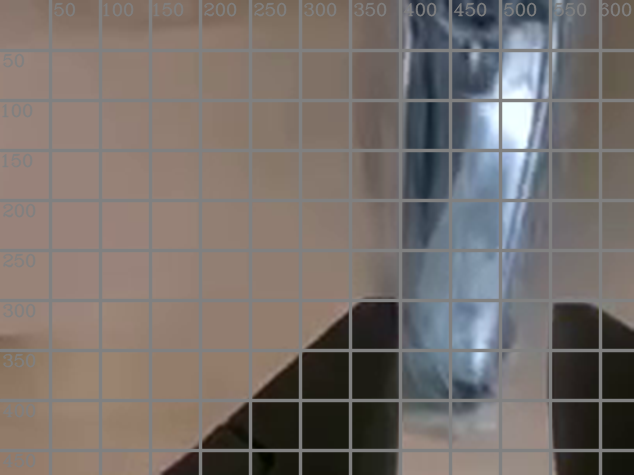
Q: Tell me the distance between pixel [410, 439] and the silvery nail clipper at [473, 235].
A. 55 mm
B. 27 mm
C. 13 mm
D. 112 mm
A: A.
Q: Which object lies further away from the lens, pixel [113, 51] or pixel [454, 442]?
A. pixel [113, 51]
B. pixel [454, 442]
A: B.
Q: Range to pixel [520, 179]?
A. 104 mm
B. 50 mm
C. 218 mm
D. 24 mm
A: A.
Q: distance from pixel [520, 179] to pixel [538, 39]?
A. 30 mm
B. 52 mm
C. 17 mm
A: C.
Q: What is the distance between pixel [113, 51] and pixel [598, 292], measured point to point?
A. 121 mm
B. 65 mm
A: B.
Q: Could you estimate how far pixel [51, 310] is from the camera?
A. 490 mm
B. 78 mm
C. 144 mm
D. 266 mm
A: C.
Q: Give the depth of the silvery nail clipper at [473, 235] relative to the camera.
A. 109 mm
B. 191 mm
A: A.
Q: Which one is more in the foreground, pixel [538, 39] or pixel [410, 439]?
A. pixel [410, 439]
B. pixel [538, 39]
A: B.
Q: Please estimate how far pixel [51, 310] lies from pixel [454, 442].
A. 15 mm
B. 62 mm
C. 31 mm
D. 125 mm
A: B.
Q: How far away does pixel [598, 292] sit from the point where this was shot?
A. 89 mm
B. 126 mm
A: B.
